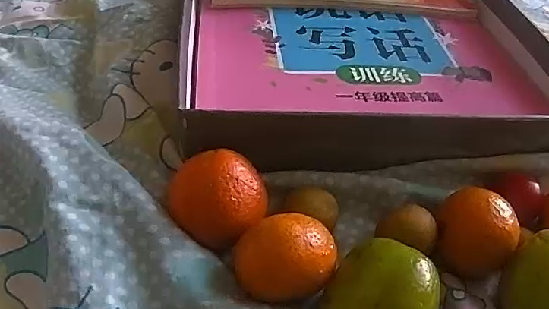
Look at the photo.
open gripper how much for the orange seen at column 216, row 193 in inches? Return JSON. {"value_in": 1.4}
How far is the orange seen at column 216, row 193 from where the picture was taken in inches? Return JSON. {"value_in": 6.8}
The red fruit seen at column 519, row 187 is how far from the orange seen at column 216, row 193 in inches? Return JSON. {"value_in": 5.7}
